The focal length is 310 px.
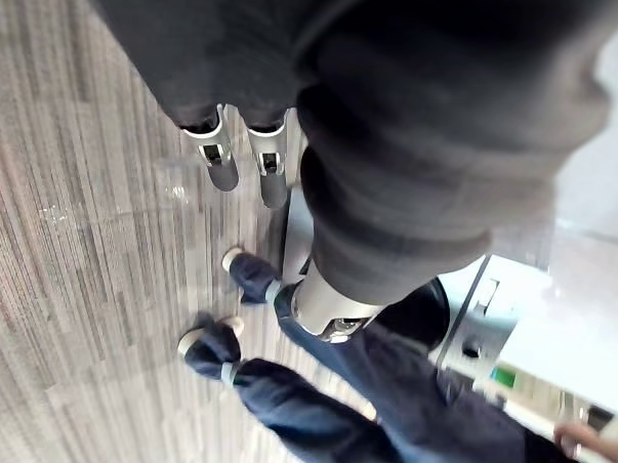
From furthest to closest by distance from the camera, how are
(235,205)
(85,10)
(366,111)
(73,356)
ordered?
(235,205)
(73,356)
(85,10)
(366,111)

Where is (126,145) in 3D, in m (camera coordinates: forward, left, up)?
(0.618, 0.356, 0.166)

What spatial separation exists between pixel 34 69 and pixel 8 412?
665 millimetres

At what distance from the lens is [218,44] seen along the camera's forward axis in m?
0.063

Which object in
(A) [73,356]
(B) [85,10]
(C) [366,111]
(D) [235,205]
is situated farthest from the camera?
(D) [235,205]

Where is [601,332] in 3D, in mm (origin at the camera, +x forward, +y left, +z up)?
(1009, -979, -339)

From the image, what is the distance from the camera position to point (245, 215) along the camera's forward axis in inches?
36.83

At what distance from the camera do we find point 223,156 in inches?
6.27

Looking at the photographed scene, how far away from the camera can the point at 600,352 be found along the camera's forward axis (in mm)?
1024

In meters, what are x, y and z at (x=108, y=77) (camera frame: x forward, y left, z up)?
(0.555, 0.349, 0.267)

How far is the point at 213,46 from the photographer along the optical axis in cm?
6.4

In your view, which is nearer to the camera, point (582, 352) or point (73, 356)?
point (73, 356)

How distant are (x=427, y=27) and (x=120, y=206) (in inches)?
28.77

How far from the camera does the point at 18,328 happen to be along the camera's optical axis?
588mm

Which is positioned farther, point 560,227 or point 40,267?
point 560,227

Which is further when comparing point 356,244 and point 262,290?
point 262,290

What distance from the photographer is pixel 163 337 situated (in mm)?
866

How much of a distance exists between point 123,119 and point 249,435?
1.510m

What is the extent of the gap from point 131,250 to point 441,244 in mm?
760

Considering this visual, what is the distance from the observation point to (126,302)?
742 mm

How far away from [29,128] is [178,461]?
3.919 feet

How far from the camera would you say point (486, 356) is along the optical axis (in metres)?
0.917

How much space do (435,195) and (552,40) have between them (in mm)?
30
